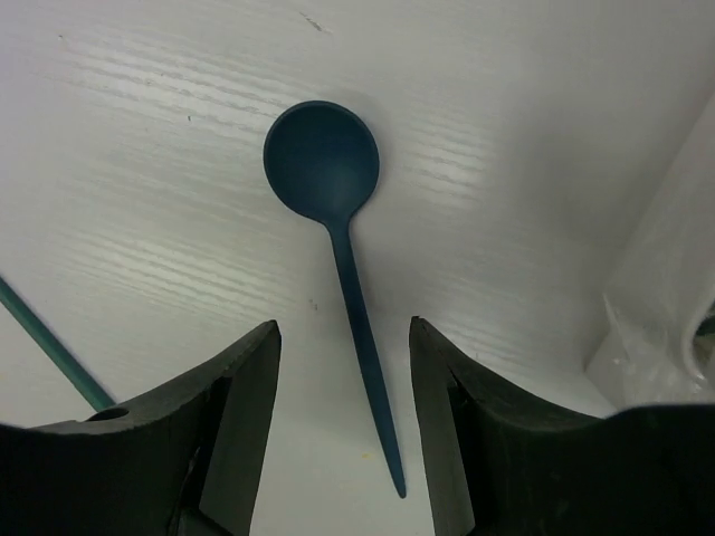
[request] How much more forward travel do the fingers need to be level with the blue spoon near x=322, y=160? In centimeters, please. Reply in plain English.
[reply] About 4.9 cm, forward only.
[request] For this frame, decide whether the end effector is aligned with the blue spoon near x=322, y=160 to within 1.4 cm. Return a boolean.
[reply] False
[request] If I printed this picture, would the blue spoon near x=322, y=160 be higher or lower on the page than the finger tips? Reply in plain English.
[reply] In the picture, the blue spoon near x=322, y=160 appears higher than the finger tips.
